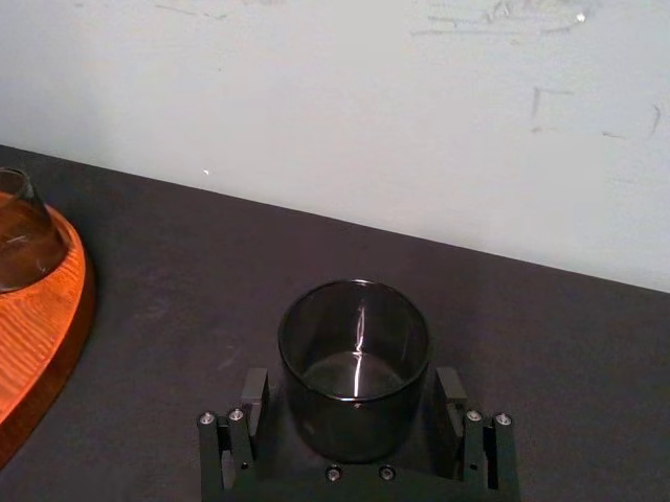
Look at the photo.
distance from the point at (639, 52) to the point at (121, 277) (cm) ... 34.7
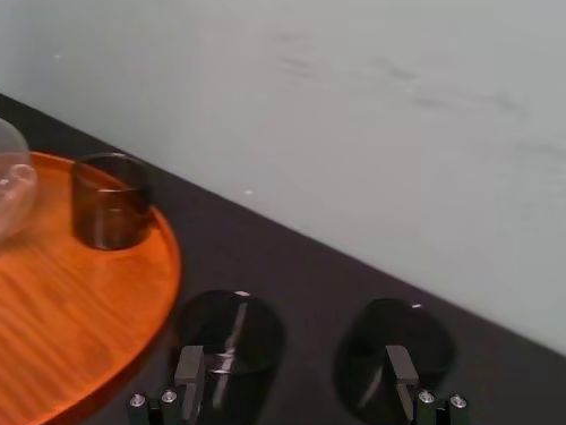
distance from the point at (198, 121) to the point at (224, 275) (cm) ... 19.8
